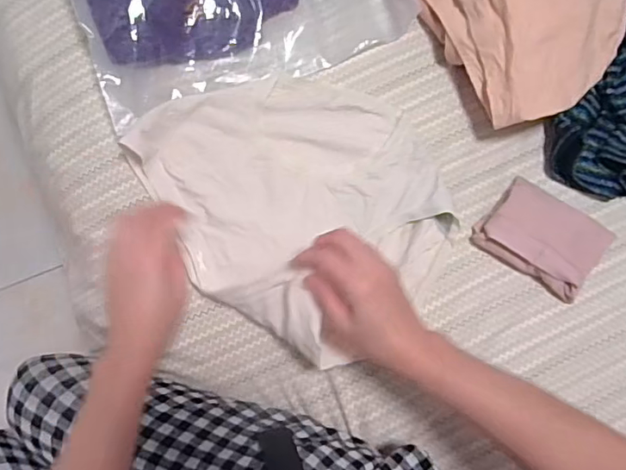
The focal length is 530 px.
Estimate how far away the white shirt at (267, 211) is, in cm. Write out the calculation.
Edges: (128, 132), (350, 360)
Actual size ≈ 33.9 cm
Apparent size = √((350 − 128)² + (360 − 132)²) = 318 px
Distance = focal length × actual size ÷ apparent size = 530 × 33.9 ÷ 318 = 56.5 cm
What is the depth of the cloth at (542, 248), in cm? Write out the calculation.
Edges: (492, 208), (593, 272)
Actual size ≈ 13.3 cm
Apparent size = √((593 − 492)² + (272 − 208)²) = 120 px
Distance = focal length × actual size ÷ apparent size = 530 × 13.3 ÷ 120 = 58.7 cm
